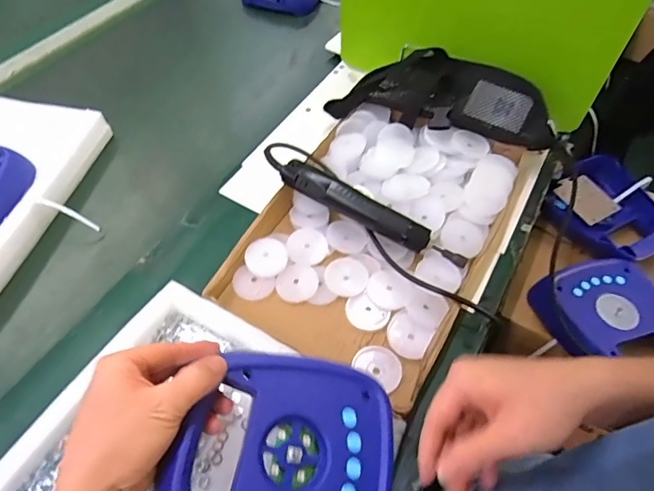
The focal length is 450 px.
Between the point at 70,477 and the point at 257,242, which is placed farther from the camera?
the point at 257,242

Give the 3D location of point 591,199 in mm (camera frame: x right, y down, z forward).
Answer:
(433, -76, 758)

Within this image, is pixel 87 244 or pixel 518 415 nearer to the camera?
pixel 518 415

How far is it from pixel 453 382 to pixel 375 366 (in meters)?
0.13

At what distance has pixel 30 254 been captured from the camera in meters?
0.56

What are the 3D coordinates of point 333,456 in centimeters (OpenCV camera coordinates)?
(0.5, 16.3, 34.6)

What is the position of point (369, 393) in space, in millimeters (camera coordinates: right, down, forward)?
(35, 122, 372)

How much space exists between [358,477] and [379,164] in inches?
16.09

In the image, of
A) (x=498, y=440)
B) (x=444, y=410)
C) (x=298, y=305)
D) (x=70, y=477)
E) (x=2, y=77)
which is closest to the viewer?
(x=70, y=477)

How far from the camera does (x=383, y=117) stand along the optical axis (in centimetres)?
65.2

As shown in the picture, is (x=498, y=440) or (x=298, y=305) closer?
(x=498, y=440)

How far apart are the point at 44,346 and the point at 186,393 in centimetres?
30.9

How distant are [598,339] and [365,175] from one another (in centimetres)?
36.7

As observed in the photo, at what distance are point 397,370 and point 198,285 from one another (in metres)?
0.27

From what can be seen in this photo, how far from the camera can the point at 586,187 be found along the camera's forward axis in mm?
763

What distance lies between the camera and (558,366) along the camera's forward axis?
339 millimetres

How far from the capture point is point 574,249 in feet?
2.35

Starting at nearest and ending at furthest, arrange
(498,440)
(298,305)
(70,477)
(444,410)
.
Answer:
(70,477) → (498,440) → (444,410) → (298,305)

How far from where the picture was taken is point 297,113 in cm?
73.1

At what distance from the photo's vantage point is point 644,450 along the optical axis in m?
0.28

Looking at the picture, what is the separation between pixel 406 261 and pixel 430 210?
7.7 cm

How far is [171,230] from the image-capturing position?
1.905 ft

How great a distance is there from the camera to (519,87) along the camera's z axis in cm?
61.2
